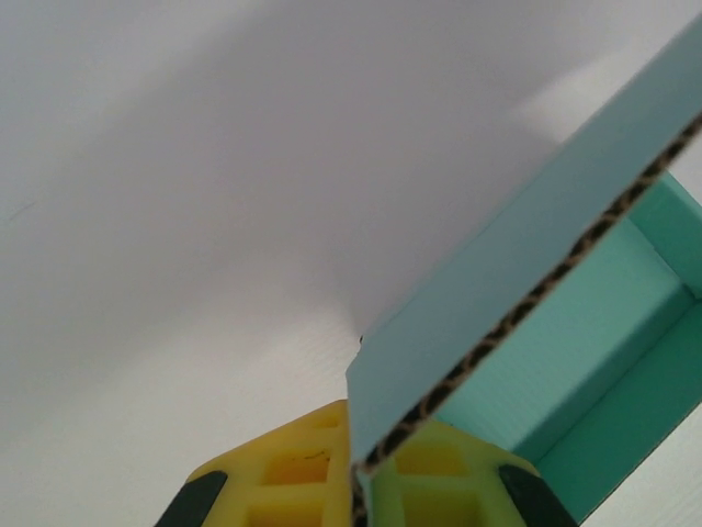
line length the surface at (89, 224) to the surface at (36, 244) (m):
0.03
the surface at (38, 155) depth value (m):
0.22
est. distance the surface at (303, 437) to the surface at (344, 291) (m):
0.15
